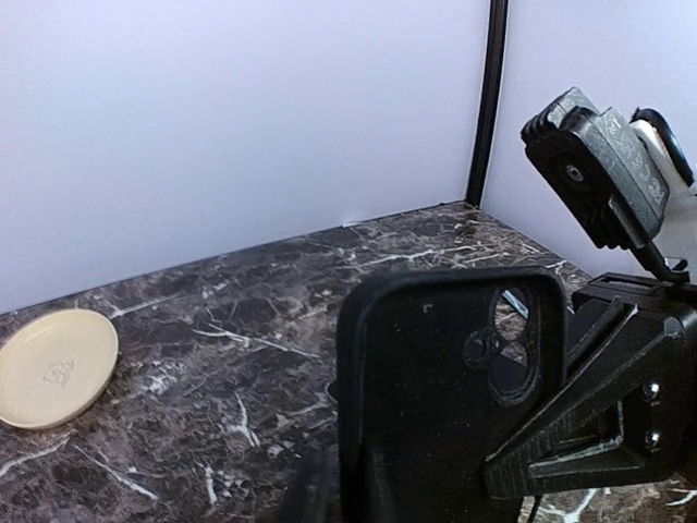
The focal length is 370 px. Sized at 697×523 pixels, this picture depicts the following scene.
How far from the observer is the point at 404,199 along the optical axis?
80.0cm

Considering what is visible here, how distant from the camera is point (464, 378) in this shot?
0.096 m

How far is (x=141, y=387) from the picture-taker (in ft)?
1.215

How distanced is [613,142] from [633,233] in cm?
3.1

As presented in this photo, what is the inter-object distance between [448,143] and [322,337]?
1.820ft

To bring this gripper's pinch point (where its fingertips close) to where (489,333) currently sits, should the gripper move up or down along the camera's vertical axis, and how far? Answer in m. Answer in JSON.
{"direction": "up", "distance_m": 0.035}

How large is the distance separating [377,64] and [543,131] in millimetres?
605

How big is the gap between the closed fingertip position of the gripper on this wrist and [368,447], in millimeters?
11

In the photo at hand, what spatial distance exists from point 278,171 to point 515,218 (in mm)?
561

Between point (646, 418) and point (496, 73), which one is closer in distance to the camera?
point (646, 418)

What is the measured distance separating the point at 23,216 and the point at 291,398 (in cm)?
49.3

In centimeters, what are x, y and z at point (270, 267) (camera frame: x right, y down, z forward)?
(-11.0, 0.7, 58.7)

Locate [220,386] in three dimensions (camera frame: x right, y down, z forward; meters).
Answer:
(-0.131, 0.135, 0.383)

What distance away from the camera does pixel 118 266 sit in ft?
1.812

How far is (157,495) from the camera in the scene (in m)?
0.266

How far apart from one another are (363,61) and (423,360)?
2.090ft

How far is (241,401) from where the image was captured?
14.50 inches

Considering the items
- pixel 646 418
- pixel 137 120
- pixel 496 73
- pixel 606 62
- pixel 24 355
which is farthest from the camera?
pixel 496 73

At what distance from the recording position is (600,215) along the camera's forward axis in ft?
0.349

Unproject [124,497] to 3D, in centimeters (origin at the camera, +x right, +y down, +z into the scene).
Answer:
(-19.7, 21.5, 25.7)

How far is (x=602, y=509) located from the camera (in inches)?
9.58

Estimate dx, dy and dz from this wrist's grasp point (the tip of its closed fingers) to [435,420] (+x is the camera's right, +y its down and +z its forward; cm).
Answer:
(2.4, -1.1, 0.1)

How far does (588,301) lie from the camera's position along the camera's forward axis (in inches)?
5.83

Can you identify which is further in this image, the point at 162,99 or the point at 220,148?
the point at 220,148

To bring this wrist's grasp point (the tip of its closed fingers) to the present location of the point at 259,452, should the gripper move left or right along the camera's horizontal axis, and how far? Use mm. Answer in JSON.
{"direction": "left", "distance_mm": 78}

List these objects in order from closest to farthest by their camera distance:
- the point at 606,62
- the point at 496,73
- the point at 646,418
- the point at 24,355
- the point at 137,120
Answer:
the point at 646,418 → the point at 24,355 → the point at 137,120 → the point at 606,62 → the point at 496,73

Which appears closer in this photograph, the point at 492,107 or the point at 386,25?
the point at 386,25
